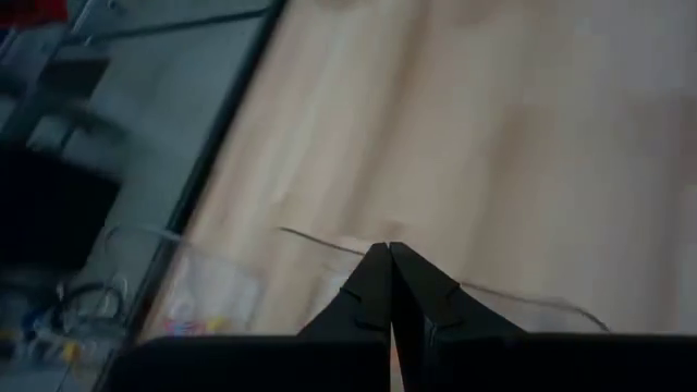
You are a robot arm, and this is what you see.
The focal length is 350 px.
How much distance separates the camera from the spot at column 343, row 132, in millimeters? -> 430
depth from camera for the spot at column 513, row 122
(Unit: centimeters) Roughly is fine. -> 33
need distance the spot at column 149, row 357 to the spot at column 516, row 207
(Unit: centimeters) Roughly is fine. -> 32
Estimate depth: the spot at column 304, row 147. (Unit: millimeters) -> 452
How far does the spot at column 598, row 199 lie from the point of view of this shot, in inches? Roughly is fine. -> 11
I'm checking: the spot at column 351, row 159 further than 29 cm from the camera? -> yes
